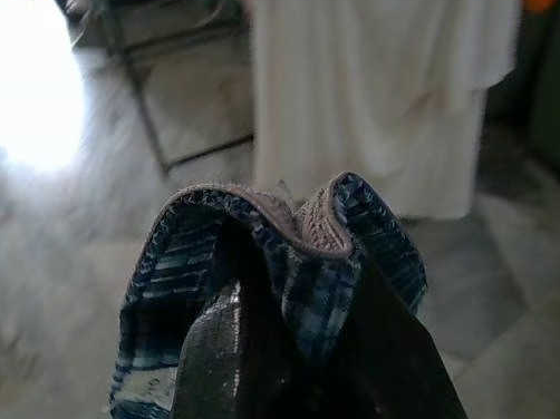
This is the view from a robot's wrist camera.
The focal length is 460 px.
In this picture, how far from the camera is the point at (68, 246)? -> About 1.013 m.
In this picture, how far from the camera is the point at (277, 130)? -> About 0.869 m.
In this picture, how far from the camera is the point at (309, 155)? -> About 0.915 m.
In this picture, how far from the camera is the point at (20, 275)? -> About 0.958 m.
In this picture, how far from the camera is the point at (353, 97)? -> About 0.818 m.
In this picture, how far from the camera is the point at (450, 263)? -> About 0.955 m.
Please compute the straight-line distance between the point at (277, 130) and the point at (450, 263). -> About 0.453 m apart.
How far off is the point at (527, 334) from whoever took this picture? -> 0.865 m from the camera.
